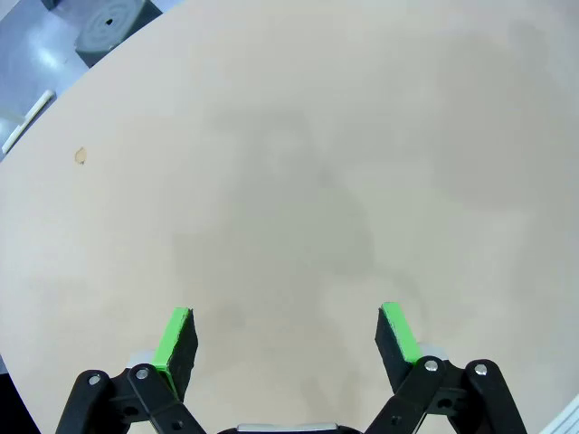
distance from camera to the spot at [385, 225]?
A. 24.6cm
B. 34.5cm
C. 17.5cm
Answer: A.
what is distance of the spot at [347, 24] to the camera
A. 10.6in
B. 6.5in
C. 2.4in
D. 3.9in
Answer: A.
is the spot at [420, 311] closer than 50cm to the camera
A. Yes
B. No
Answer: A.
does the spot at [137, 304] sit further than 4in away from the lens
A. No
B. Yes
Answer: B.
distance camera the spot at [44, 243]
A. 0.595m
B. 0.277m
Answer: B.
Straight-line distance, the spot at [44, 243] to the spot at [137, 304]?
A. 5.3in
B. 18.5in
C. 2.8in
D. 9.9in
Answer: A.
